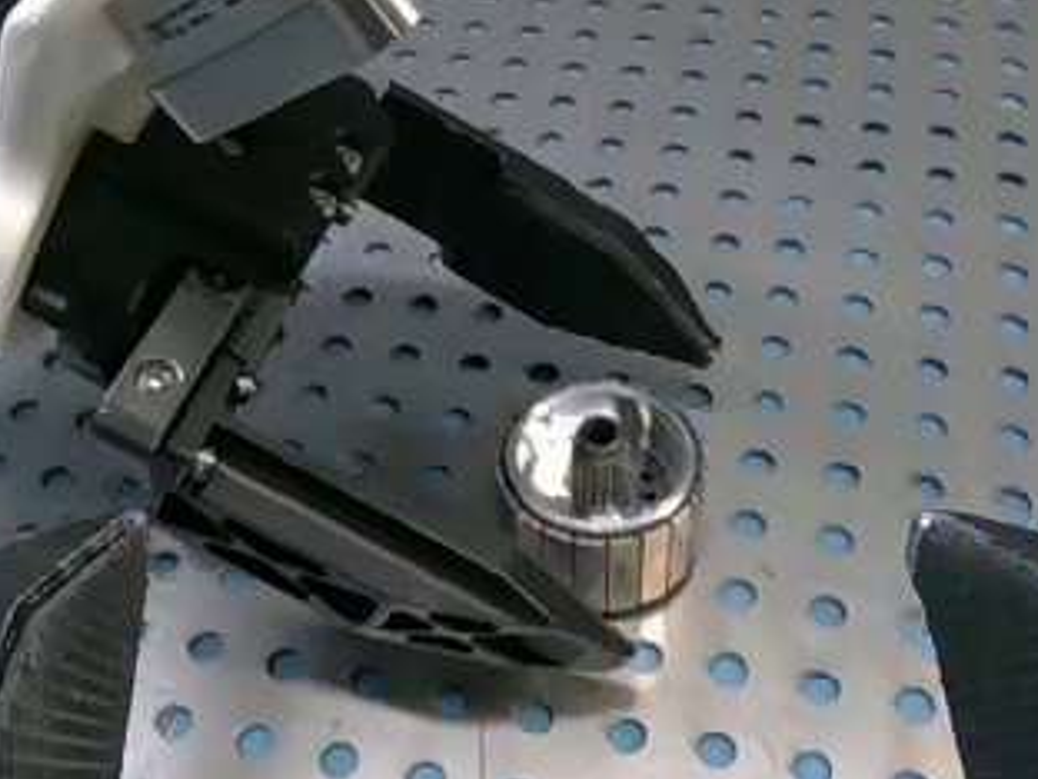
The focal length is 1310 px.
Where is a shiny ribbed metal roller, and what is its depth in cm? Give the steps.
Position in the image: (600, 464)
Endpoints: (510, 499), (700, 499)
Span in pixels = 700 - 510 = 190 px
Physical span ≈ 3.2 cm
Distance = focal length × physical span / span in pixels = 1310 × 3.2 / 190 = 22.1 cm
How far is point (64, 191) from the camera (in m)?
0.19
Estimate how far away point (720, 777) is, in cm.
21.1
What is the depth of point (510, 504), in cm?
23.1
